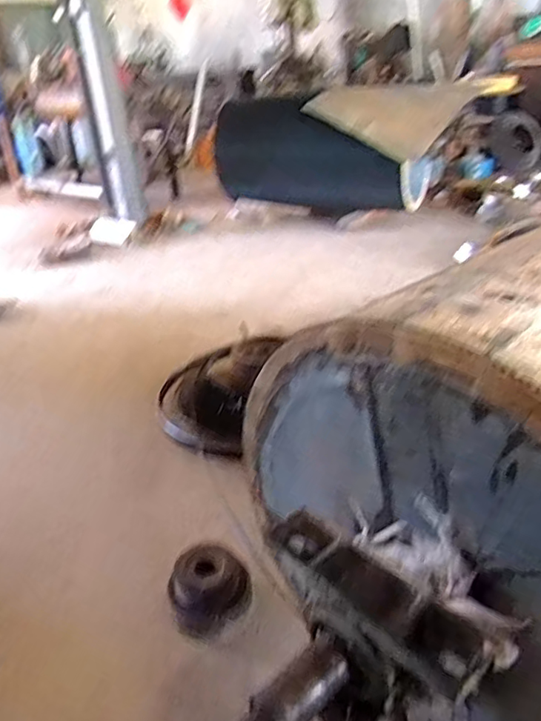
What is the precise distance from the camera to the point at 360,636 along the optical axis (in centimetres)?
52.0

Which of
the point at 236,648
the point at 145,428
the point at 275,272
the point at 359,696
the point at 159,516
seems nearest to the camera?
the point at 359,696

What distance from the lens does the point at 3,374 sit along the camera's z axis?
1727 millimetres

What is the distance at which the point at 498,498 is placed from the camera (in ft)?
1.61

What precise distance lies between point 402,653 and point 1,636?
91.7 cm

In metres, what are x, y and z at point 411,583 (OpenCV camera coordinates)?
(0.136, 0.215, 0.544)

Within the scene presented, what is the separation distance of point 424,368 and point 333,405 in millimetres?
149

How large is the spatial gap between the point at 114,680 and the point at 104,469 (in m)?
0.51

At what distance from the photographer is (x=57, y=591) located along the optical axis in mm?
1168

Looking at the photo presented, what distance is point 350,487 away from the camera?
2.120 ft

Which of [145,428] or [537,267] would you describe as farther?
[145,428]

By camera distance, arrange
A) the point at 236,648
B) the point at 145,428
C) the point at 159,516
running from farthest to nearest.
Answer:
the point at 145,428 → the point at 159,516 → the point at 236,648

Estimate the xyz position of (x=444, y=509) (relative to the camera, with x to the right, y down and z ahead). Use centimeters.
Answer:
(16.8, 14.4, 54.5)

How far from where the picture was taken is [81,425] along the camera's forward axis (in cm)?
152.2

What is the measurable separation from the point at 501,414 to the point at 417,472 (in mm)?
131

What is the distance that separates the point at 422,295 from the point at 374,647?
0.35 metres

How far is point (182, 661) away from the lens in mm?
1010

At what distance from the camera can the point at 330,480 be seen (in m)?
0.67

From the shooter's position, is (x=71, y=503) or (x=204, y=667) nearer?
(x=204, y=667)

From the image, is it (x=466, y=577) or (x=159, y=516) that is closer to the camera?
(x=466, y=577)

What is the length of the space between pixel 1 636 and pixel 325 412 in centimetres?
87.6

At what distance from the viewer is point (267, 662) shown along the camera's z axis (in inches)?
38.33

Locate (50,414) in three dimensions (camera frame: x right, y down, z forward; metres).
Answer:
(-0.610, 0.150, 1.562)
